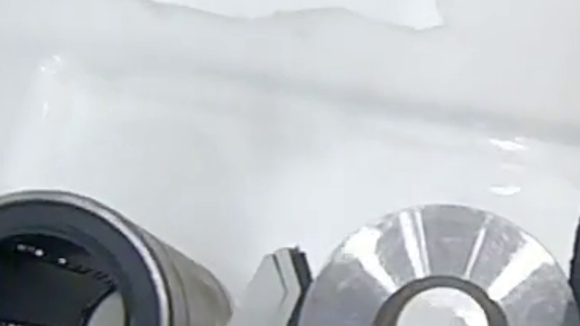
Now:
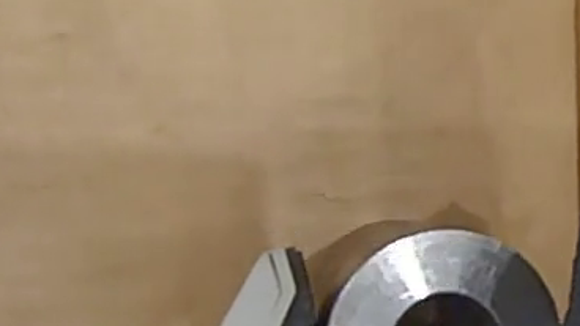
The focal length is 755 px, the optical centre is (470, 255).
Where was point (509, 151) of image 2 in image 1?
out of view
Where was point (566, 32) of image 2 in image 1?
out of view
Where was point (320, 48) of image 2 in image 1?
out of view
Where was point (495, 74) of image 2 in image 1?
out of view
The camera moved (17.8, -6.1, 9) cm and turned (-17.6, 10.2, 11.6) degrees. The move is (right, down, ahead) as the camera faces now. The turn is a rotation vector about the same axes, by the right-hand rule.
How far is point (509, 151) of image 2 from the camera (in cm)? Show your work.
Match in image 1: out of view, so can't triangulate
Estimated depth ≈ 17.0 cm
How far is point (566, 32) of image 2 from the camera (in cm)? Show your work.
Match in image 1: out of view, so can't triangulate
Estimated depth ≈ 16.9 cm
